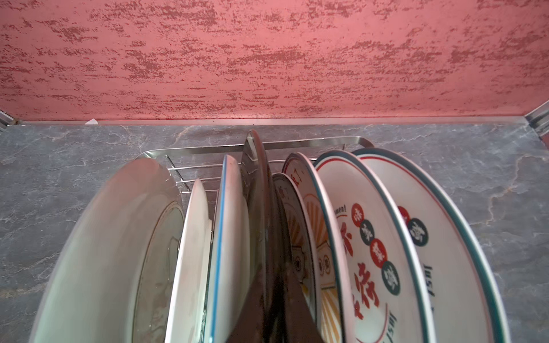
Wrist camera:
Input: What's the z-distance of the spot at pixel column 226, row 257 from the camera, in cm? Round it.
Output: Estimated at 10 centimetres.
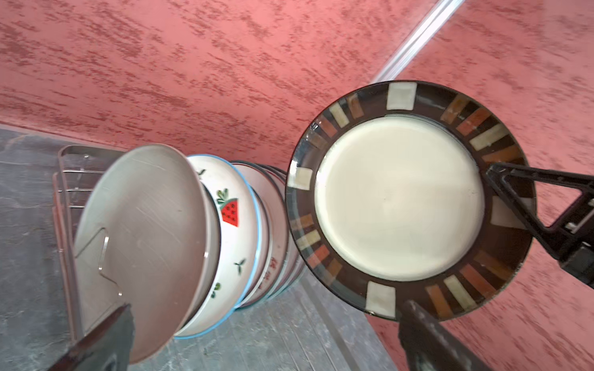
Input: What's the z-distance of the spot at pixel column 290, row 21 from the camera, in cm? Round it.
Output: Estimated at 51 centimetres.
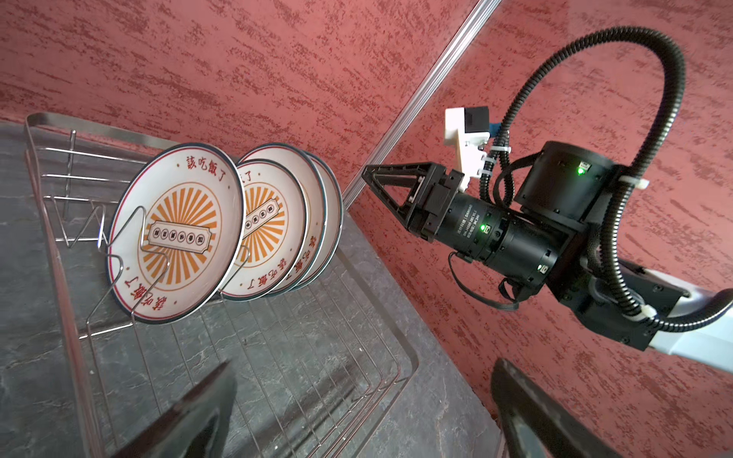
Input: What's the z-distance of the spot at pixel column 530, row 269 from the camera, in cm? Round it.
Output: Estimated at 23 centimetres.
